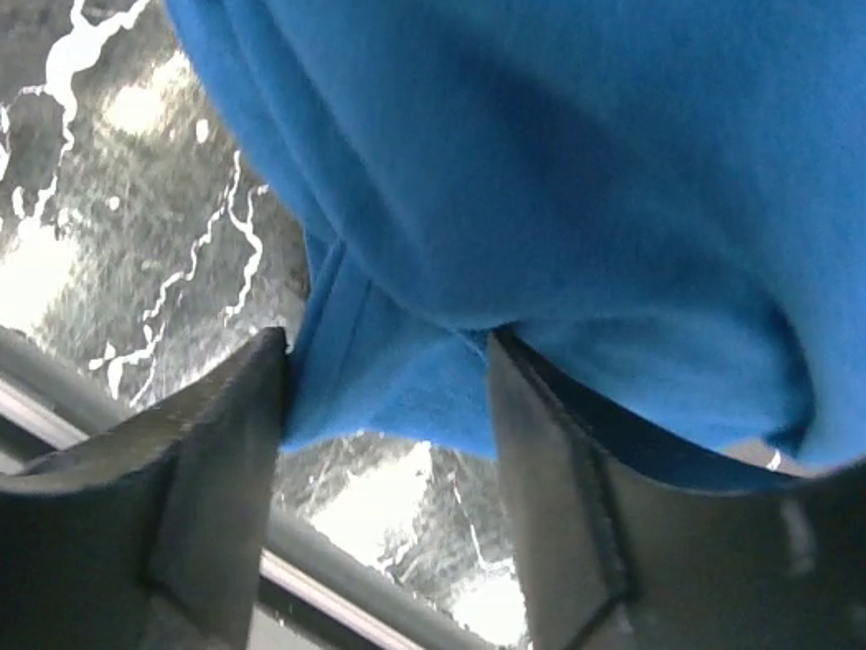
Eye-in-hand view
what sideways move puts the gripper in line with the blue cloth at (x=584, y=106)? 1.3 inches to the right
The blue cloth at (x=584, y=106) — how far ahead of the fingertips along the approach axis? 0.2 inches
